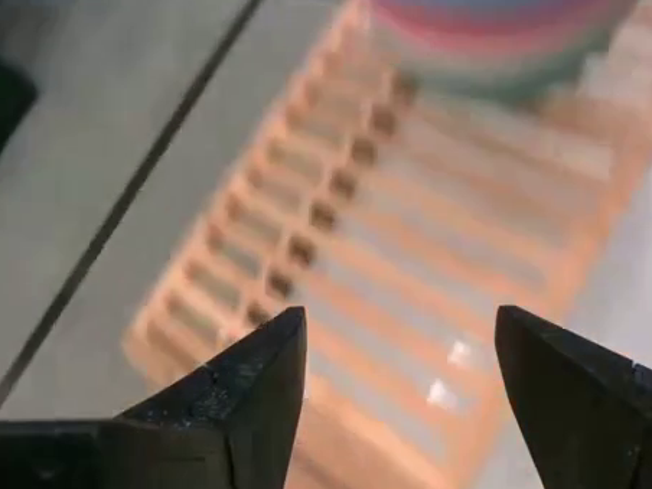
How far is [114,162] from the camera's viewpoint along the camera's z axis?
1.967 meters

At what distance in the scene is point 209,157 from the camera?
1766 mm

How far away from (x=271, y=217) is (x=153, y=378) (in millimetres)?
139

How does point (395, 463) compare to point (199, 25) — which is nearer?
point (395, 463)

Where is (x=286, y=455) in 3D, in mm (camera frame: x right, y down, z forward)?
(-7, 40, 90)

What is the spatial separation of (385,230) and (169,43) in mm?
2086

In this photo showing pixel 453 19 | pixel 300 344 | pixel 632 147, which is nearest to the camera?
pixel 300 344

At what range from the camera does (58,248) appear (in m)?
1.941

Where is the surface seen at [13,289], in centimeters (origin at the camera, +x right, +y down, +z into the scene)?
(-126.3, 18.2, 197.4)

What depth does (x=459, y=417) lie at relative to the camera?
25.2cm

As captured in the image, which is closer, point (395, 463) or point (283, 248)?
point (395, 463)

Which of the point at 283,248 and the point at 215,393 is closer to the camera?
the point at 215,393

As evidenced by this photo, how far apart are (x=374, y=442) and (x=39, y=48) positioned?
2849 mm

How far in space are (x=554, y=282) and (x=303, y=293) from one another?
15.3 centimetres

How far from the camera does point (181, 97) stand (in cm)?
192.8

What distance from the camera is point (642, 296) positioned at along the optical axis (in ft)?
1.247

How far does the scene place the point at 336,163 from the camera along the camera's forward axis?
0.328 meters

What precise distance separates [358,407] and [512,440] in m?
0.192

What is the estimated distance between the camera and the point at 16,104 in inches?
89.11

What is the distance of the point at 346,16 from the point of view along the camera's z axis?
0.369 meters

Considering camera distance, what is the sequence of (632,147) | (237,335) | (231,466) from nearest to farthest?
(231,466), (632,147), (237,335)

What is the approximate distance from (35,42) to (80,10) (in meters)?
0.295

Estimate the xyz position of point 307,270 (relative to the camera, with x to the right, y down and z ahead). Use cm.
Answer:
(-1.1, 1.7, 31.2)
